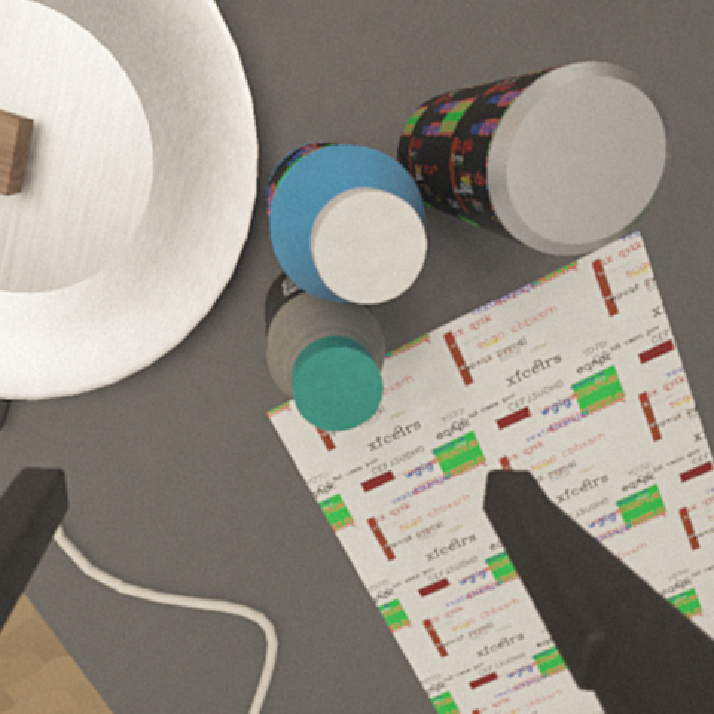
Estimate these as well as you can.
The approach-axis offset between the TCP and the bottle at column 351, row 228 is 2.8 in.
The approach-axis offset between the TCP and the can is 3.4 in.
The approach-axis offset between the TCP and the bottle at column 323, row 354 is 3.7 in.
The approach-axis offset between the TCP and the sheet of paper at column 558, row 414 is 8.7 in.
